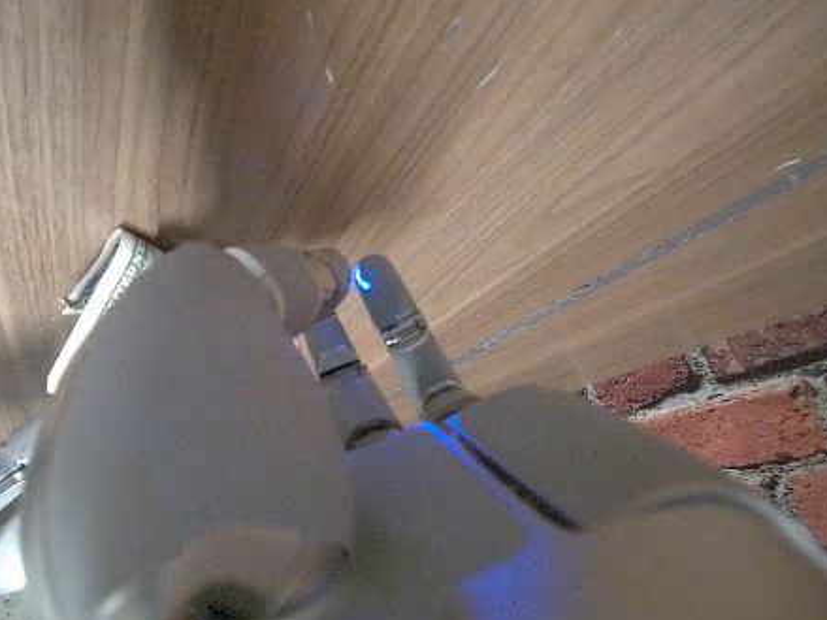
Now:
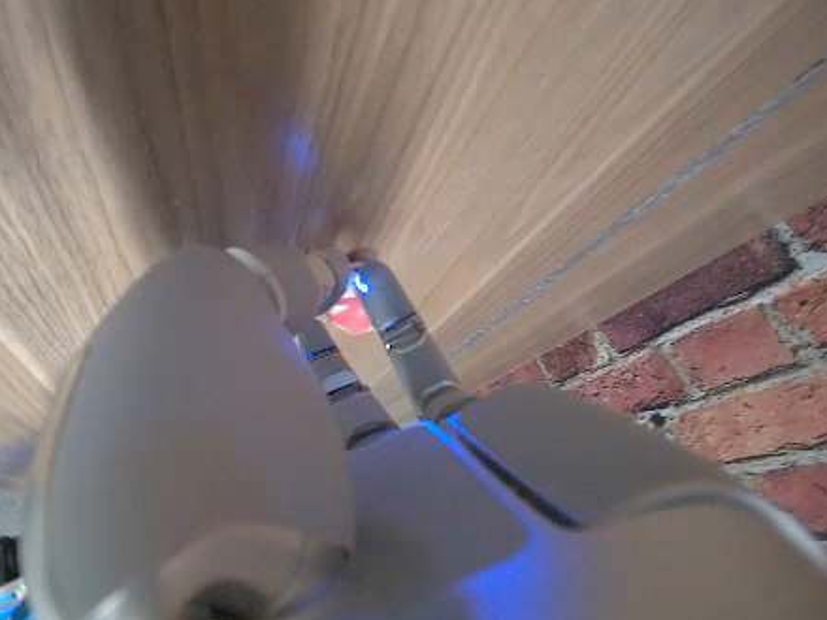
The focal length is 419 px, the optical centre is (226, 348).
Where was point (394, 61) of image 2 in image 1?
[322, 205]
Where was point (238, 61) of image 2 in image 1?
[227, 177]
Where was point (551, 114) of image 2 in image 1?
[420, 264]
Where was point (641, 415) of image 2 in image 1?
hidden
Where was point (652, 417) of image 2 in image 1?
hidden
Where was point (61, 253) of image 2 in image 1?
[70, 249]
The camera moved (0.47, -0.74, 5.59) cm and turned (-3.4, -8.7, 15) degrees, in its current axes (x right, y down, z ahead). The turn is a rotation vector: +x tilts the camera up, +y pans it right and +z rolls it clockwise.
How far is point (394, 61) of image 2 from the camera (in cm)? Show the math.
Match in image 1: (322, 205)
Lens distortion: small, but non-square pixels can throw off triangulation
Depth by eye ≈ 11.7 cm
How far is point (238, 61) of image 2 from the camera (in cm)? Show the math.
Match in image 1: (227, 177)
Lens distortion: small, but non-square pixels can throw off triangulation
Depth by eye ≈ 10.3 cm
